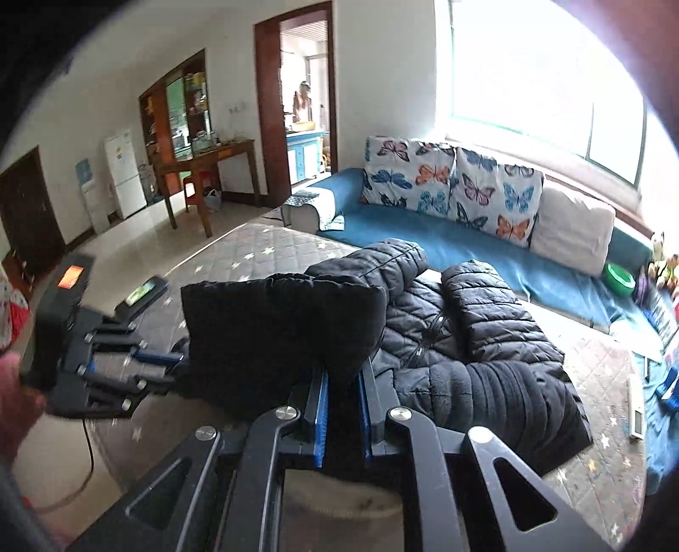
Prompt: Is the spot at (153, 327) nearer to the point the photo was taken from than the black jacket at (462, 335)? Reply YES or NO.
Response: NO

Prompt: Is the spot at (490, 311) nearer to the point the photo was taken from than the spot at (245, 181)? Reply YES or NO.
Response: YES

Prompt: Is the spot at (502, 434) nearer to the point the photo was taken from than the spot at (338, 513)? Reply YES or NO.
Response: YES

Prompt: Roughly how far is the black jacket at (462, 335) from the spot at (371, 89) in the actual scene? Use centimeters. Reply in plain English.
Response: That's roughly 156.4 centimeters.

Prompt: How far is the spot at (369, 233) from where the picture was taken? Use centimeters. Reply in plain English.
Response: Close to 118.5 centimeters.

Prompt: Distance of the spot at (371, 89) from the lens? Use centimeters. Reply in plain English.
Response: Looks like 123.2 centimeters.

